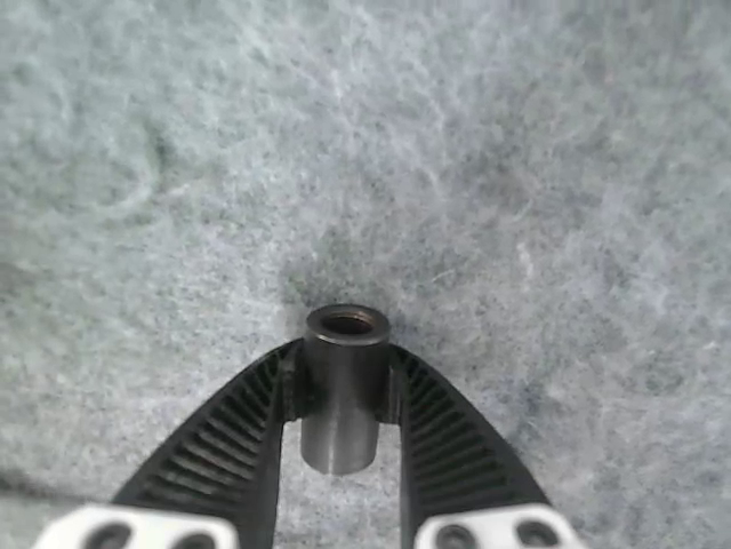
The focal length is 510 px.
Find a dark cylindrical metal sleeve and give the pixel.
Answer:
(342, 400)

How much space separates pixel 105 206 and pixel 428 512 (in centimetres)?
9.0

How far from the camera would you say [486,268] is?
0.12m

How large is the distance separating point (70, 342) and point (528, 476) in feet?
0.34

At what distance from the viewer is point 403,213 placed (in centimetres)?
11.2

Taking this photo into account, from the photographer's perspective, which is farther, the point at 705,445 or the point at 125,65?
the point at 705,445

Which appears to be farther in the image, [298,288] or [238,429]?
[298,288]

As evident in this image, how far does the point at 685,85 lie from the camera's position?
4.04 inches

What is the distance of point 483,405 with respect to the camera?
0.12 metres

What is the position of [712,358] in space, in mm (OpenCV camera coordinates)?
(78, 19, 120)

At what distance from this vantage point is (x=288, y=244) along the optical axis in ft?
0.38

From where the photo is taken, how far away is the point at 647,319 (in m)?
0.12

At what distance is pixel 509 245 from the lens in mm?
113

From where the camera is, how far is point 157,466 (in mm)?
83

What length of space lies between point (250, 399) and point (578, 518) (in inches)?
3.57

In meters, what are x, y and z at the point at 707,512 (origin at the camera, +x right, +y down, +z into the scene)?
(0.085, 0.061, 0.132)

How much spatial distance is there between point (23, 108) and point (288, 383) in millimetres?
79

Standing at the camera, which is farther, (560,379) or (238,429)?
(560,379)
